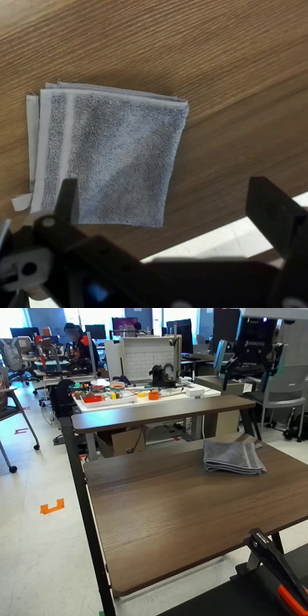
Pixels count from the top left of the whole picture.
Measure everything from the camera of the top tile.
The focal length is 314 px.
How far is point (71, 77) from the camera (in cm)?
36.1
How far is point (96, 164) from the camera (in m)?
0.40
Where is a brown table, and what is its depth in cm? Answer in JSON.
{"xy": [244, 64], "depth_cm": 36.3}
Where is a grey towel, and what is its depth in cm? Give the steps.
Position in the image: (111, 158)
Edges: (37, 148), (173, 165)
Size in pixels = √((173 − 37)² + (165 − 148)²) = 137 px
Real size ≈ 16.9 cm
Distance from the camera = focal length × real size ÷ size in pixels = 314 × 16.9 ÷ 137 = 38.7 cm
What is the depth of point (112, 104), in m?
0.36
